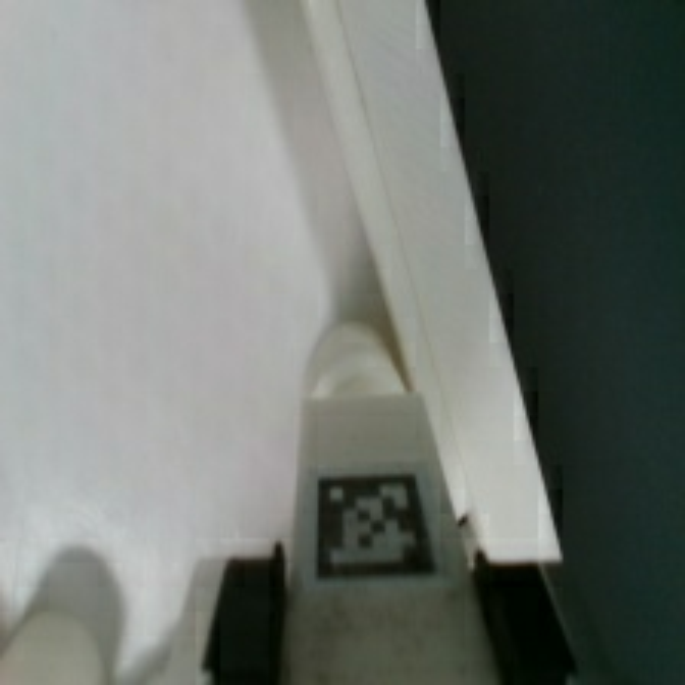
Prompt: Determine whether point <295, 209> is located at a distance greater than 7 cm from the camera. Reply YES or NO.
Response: YES

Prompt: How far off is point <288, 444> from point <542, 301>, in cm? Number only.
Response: 9.2

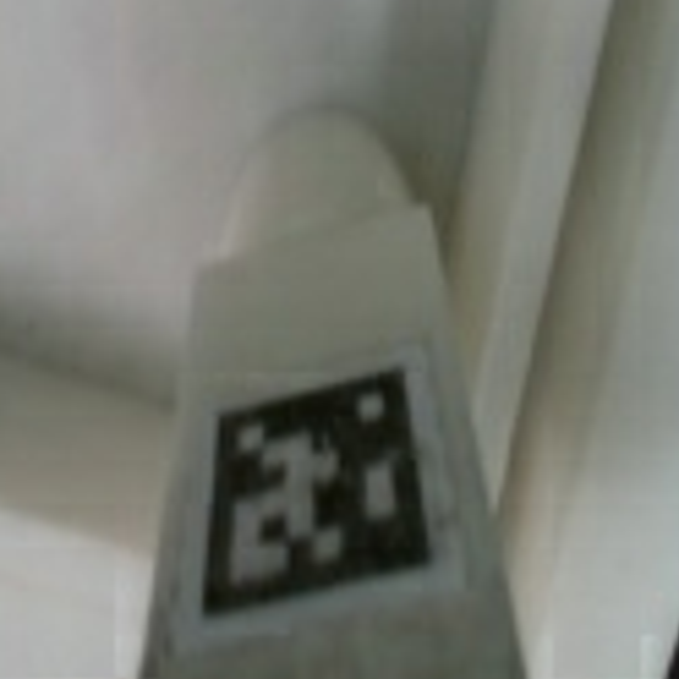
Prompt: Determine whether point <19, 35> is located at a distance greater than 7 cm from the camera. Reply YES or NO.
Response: YES

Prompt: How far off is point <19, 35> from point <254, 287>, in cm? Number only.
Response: 5.0

